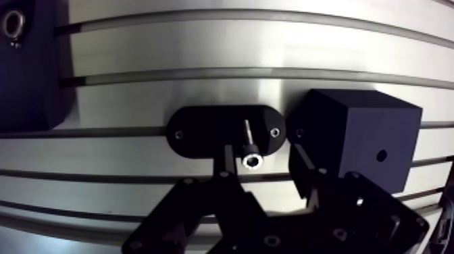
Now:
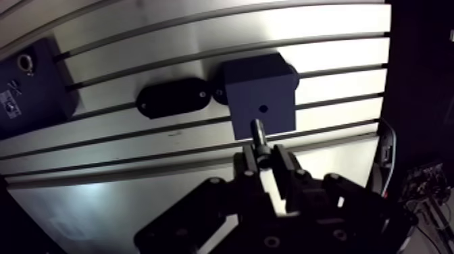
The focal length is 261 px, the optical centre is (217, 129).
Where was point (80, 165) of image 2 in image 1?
[51, 209]
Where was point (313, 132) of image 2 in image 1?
hidden
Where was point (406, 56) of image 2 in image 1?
hidden
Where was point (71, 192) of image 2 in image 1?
[31, 243]
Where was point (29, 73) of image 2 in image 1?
[13, 42]
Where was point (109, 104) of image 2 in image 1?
[118, 122]
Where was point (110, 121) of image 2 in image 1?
[113, 151]
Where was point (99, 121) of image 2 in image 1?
[95, 148]
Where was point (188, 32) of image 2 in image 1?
[273, 35]
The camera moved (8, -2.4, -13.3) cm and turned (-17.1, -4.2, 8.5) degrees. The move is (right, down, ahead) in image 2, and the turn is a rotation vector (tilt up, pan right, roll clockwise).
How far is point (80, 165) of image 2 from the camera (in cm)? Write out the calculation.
In image 1: (51, 209)
Lens distortion: too large to triangulate
Depth: about 43.2 cm
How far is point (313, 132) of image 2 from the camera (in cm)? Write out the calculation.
In image 1: hidden, so can't triangulate
Depth: about 39.5 cm
